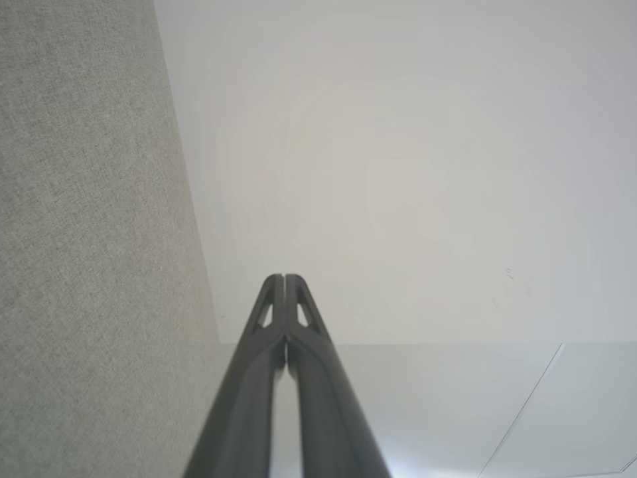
I need to know: is the surface at (139, 194) over 600 millimetres from the camera?
nope

How much distance separates the camera from the surface at (130, 271)? (in millimeters)
242

Quick one: depth of the surface at (122, 208)? (in millimeters)
232

Distance from camera to the surface at (166, 115): does it exceed 100 millimetres?
yep

